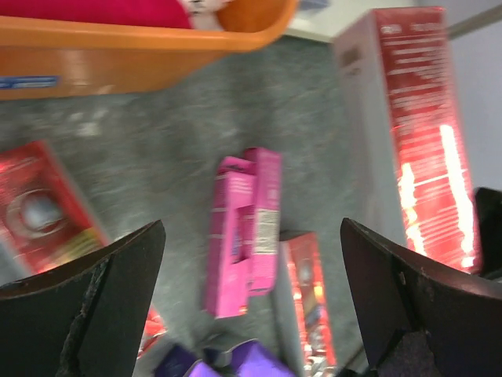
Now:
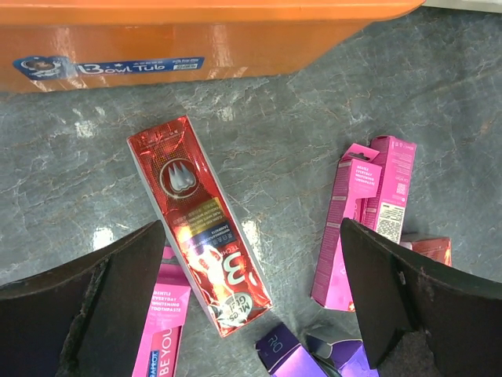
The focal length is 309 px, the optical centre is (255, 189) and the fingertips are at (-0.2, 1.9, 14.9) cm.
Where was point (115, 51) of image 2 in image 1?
out of view
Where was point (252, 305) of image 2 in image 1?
[146, 334]
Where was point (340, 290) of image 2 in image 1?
[230, 297]
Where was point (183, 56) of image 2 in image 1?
[30, 75]
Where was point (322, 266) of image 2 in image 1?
[212, 277]
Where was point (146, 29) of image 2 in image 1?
out of view
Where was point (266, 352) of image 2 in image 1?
out of view
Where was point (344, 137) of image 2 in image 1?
[218, 151]
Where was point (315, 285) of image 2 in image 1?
[208, 297]
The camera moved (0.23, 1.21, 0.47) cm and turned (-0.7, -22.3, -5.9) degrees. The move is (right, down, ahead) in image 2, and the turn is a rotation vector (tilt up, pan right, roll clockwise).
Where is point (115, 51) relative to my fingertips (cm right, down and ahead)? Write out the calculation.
Same point in image 1: out of view, so can't triangulate
Depth by eye ~ 18.8 cm
Right of the camera = (x - centre x) * depth / focal length = (115 - 255) * 18.8 / 309 = -8.5 cm
Down from the camera = (y - centre y) * depth / focal length = (51 - 189) * 18.8 / 309 = -8.4 cm
From the fingertips = (right, down, depth) - fingertips = (-8.5, -8.4, 18.8) - (-0.2, 1.9, 14.9) = (-8.3, -10.3, 3.9) cm
Would the fingertips close on that exact spot? no
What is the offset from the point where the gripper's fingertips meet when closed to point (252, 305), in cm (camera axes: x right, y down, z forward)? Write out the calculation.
Same point in image 1: (146, 334)
Lens distortion: small, but the parallax is too slight for a reliable depth
Depth by eye ~ 28.6 cm
Right of the camera = (x - centre x) * depth / focal length = (252 - 255) * 28.6 / 309 = -0.3 cm
Down from the camera = (y - centre y) * depth / focal length = (305 - 189) * 28.6 / 309 = 10.7 cm
From the fingertips = (right, down, depth) - fingertips = (-0.3, 10.7, 28.6) - (-0.2, 1.9, 14.9) = (-0.1, 8.8, 13.7) cm
Would the fingertips close on that exact spot? no
